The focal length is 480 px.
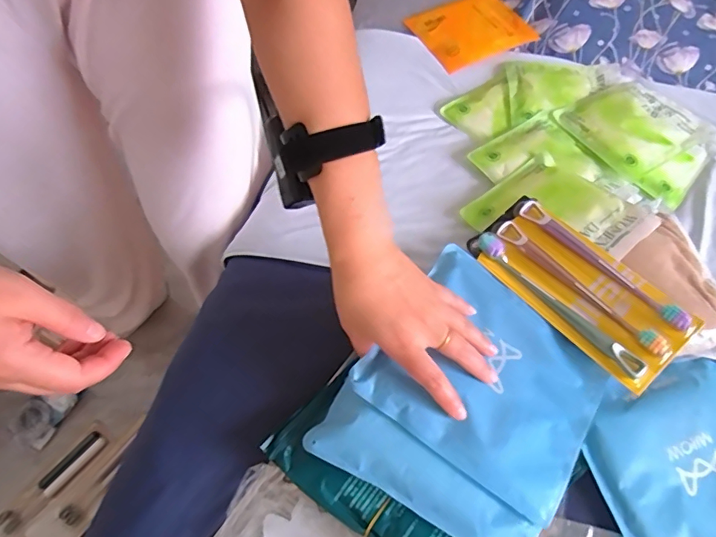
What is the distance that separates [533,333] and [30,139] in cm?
50.5

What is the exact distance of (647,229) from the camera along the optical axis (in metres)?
0.445

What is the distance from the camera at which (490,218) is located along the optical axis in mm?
505

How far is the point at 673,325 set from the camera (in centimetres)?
39.1

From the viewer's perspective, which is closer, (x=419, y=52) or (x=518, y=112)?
(x=518, y=112)

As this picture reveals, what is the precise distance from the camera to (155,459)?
0.424 m

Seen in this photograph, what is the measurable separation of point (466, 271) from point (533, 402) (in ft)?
0.436

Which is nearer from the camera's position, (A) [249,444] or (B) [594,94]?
(A) [249,444]

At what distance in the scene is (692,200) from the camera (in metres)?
0.516

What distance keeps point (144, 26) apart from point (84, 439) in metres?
0.728

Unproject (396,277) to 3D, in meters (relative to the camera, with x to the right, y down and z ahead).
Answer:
(0.030, 0.007, 0.355)

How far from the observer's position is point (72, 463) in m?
0.833

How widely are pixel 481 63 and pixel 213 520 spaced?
1.995 ft

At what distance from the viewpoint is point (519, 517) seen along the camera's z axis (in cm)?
33.6

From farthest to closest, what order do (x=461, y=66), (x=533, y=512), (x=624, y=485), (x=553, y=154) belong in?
(x=461, y=66)
(x=553, y=154)
(x=624, y=485)
(x=533, y=512)

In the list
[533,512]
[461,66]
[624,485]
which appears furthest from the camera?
[461,66]

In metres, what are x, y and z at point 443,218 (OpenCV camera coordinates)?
(0.095, -0.055, 0.518)

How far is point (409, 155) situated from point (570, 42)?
30.3cm

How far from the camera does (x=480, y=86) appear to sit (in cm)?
61.8

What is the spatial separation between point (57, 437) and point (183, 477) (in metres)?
0.592

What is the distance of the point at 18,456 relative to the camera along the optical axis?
0.842 metres

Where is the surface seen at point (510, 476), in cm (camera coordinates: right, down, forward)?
(11.4, 15.4, 34.6)

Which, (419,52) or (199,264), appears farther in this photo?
(419,52)
